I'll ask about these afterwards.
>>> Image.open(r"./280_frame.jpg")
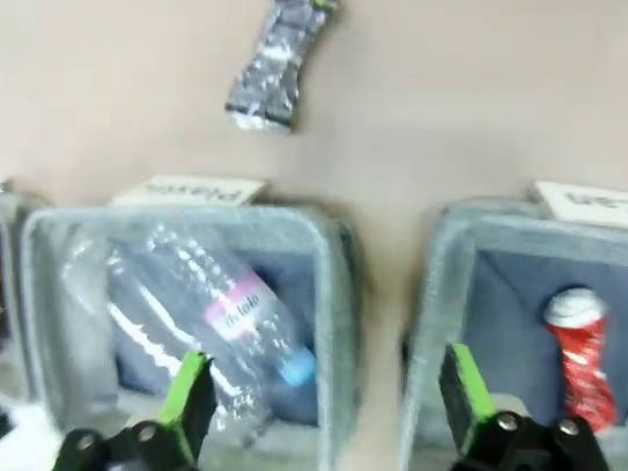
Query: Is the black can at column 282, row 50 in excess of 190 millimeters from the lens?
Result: Yes.
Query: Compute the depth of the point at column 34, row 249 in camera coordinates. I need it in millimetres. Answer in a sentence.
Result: The depth is 336 millimeters.
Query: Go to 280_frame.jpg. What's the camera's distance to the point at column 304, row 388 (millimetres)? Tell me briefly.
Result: Close to 368 millimeters.
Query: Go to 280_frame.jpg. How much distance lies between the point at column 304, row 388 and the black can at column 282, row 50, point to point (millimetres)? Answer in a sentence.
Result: My estimate is 288 millimeters.
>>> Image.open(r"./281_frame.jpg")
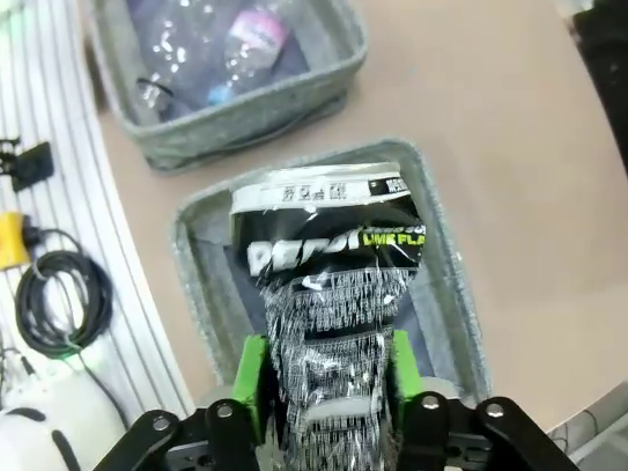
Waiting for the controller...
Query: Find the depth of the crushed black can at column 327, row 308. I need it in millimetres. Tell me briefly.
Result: Depth: 120 millimeters.
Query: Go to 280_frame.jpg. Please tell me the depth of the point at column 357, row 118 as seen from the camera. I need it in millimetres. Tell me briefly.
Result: Roughly 331 millimeters from the viewpoint.
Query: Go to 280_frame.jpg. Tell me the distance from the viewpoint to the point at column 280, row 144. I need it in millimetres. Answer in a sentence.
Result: Its depth is about 349 millimeters.
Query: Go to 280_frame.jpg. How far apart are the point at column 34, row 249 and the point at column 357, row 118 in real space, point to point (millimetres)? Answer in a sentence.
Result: I'd say 317 millimeters.
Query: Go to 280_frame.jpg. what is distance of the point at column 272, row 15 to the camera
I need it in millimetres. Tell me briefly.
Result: Around 291 millimeters.
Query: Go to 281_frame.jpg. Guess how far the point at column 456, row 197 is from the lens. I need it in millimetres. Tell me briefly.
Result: 427 millimeters from the camera.
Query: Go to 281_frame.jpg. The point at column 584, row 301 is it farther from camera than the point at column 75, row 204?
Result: No.
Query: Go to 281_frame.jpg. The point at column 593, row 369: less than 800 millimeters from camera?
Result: Yes.
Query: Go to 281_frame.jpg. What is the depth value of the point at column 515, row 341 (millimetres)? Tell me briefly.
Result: Somewhere near 424 millimeters.
